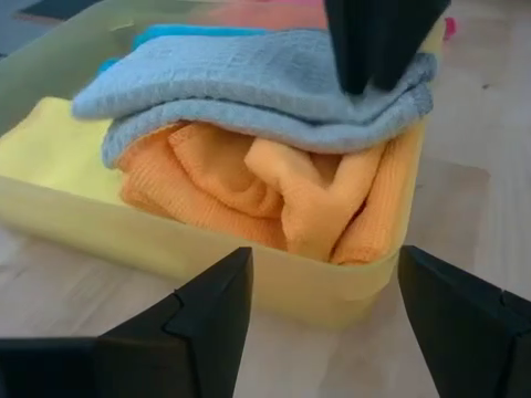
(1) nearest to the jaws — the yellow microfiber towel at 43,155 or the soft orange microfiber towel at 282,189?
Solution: soft orange microfiber towel
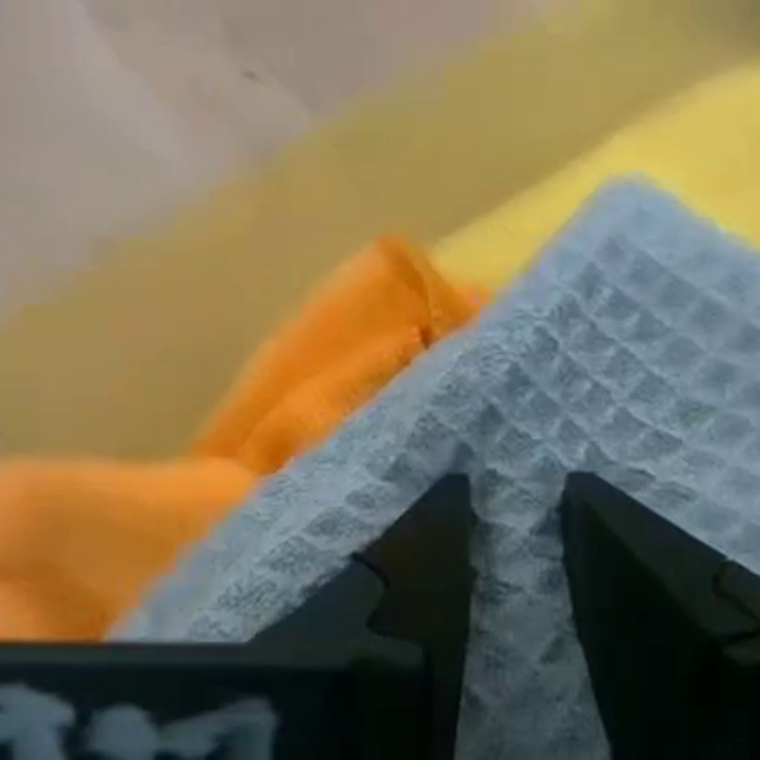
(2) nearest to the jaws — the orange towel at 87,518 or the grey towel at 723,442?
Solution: grey towel
